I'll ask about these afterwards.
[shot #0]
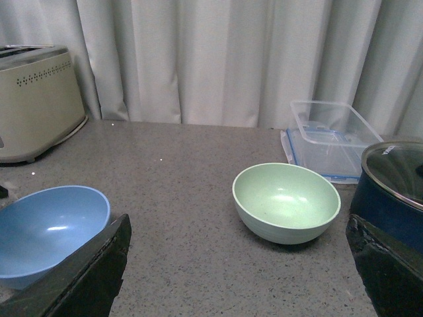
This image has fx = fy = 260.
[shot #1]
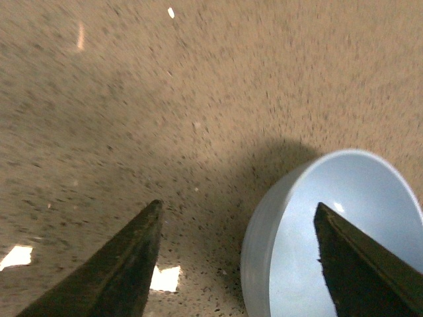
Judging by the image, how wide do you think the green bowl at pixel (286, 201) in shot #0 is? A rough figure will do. about 13cm
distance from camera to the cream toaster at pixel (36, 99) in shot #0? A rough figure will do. about 51cm
